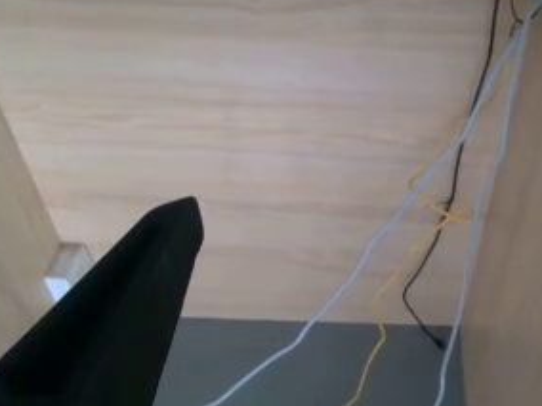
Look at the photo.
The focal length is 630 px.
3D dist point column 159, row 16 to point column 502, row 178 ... 20 inches
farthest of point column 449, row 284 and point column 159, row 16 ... point column 449, row 284
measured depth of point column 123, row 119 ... 39 inches
